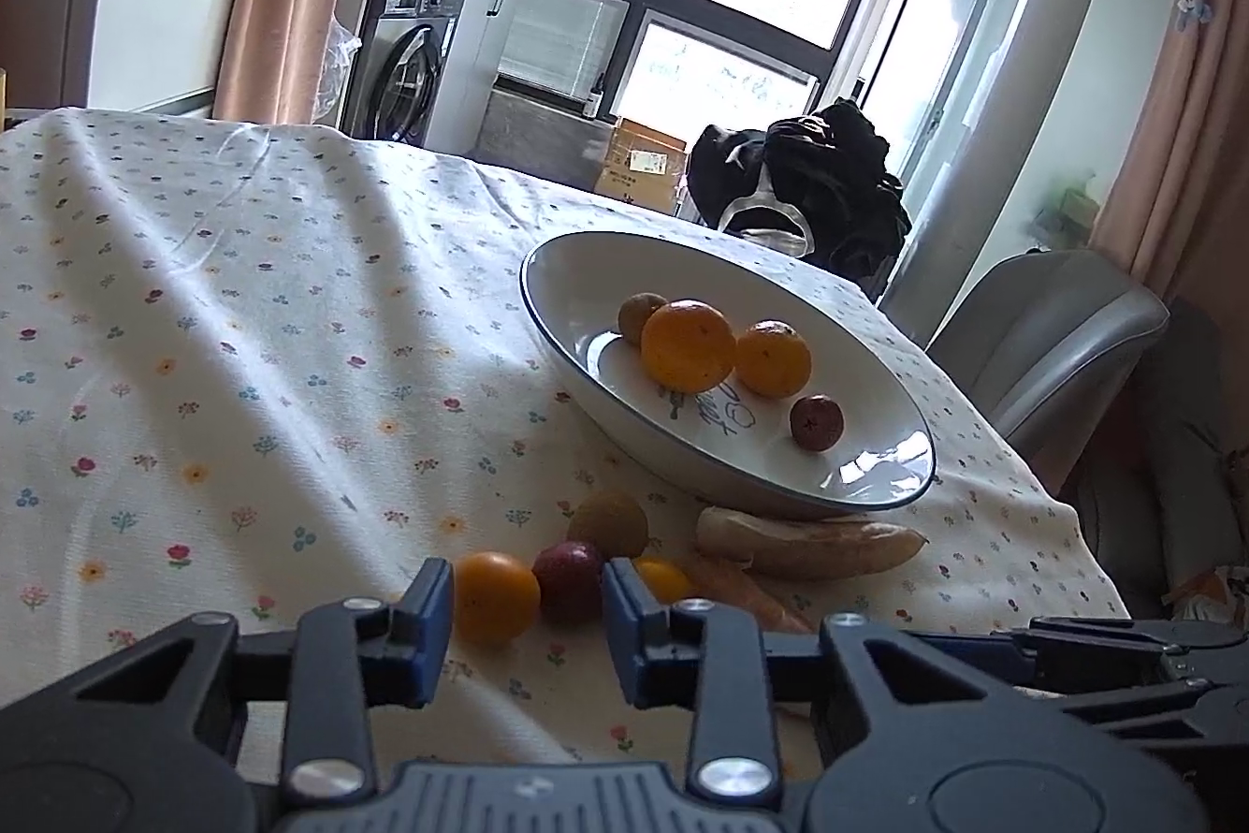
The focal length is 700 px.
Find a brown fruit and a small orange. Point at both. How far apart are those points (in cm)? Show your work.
Brown fruit: at (609, 518), depth ≈ 21.5 cm
Small orange: at (687, 336), depth ≈ 30.0 cm
Offset across the image ≈ 7.9 cm
Depth offset = 30.0 − 21.5 = 8.5 cm
Total distance = √(offset across the image² + depth offset²) = √(7.9² + 8.5²) = 11.6 cm
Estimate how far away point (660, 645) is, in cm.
10.2
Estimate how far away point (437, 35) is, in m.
1.834
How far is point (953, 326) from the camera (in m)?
1.188
